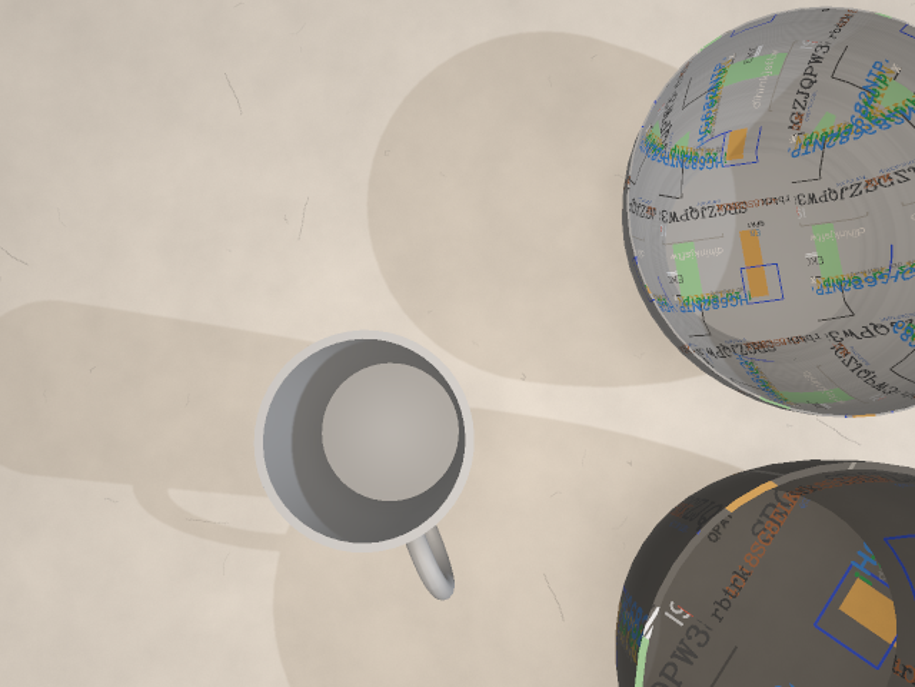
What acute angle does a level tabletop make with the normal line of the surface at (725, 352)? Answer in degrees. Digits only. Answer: 41
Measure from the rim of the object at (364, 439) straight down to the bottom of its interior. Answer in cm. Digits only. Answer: 11.5
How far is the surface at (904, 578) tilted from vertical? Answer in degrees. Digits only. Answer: 22
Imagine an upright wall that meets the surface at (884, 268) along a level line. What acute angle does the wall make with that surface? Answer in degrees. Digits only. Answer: 44
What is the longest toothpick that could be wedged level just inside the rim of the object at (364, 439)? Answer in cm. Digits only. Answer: 9.0
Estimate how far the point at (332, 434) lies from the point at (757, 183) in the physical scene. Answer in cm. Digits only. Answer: 31.1
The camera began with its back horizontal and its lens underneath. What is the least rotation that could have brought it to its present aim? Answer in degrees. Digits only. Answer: 6
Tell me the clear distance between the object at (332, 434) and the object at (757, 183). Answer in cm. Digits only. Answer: 10.6
